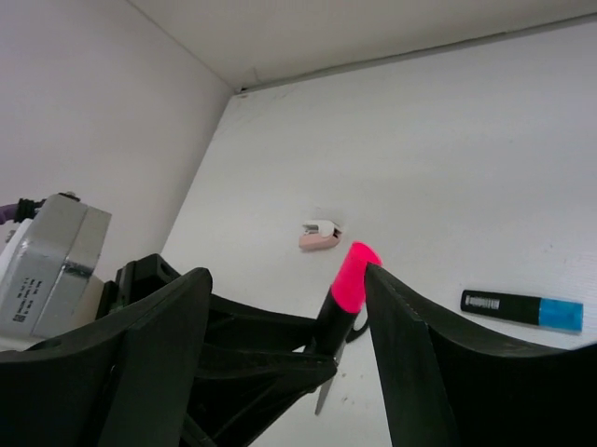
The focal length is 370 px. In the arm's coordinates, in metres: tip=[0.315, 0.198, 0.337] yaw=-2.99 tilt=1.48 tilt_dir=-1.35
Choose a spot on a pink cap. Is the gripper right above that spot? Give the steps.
Pink cap: pixel (349, 283)
Going straight down, the gripper lands at: (483, 383)
Offset right in the image ≈ -0.005 m
Offset up in the image ≈ 0.019 m
Image right, in the arm's axes = (cos(yaw), sin(yaw)) = (cos(-2.99), sin(-2.99)) = (-0.989, -0.151)
Image up, in the arm's axes = (-sin(yaw), cos(yaw)) = (0.151, -0.989)
Move = offset right * image right + offset up * image up = -0.005 * (-0.989, -0.151) + 0.019 * (0.151, -0.989) = (0.008, -0.018) m
Goal = tip + move = (0.315, 0.198) + (0.008, -0.018) = (0.323, 0.180) m
Length of the move = sqrt(0.008^2 + (-0.018)^2) = 0.01970 m
Lined up (within 0.02 m)? 0.01970 < 0.02, so yes
